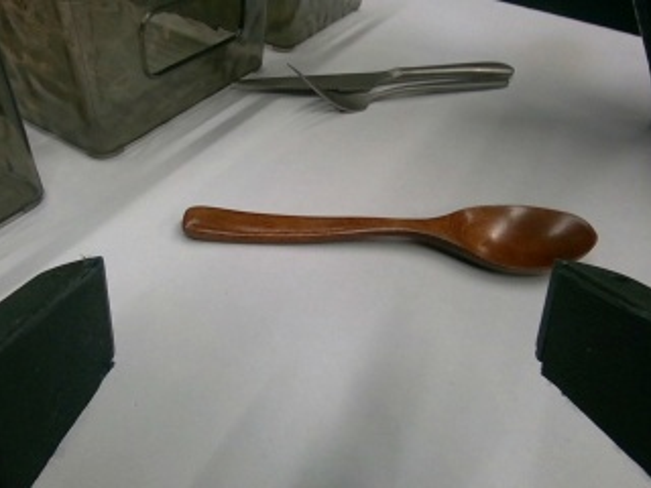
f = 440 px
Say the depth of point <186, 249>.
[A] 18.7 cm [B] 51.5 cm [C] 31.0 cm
[A]
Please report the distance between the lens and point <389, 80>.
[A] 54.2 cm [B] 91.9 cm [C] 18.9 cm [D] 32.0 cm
[D]
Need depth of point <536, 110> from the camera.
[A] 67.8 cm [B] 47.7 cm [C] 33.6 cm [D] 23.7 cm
[C]
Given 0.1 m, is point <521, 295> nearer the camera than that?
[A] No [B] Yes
[A]
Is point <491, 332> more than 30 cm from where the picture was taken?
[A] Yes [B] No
[B]
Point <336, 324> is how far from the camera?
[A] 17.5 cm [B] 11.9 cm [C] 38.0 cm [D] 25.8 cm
[A]
